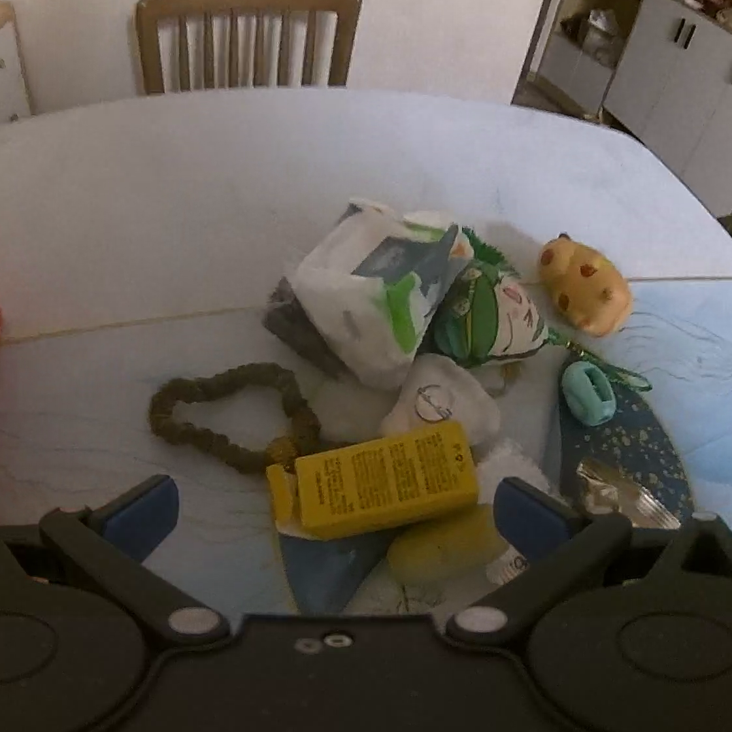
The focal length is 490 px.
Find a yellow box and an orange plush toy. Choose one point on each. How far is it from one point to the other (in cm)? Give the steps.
Yellow box: at (413, 476), depth ≈ 18.2 cm
Orange plush toy: at (583, 282), depth ≈ 26.8 cm
Gap in the image plane ≈ 15.3 cm
Depth gap = 26.8 − 18.2 = 8.6 cm
Distance = √(gap in the image plane² + depth gap²) = √(15.3² + 8.6²) = 17.6 cm
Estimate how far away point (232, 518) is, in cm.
20.6
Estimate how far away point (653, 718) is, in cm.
3.5
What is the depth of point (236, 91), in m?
0.427
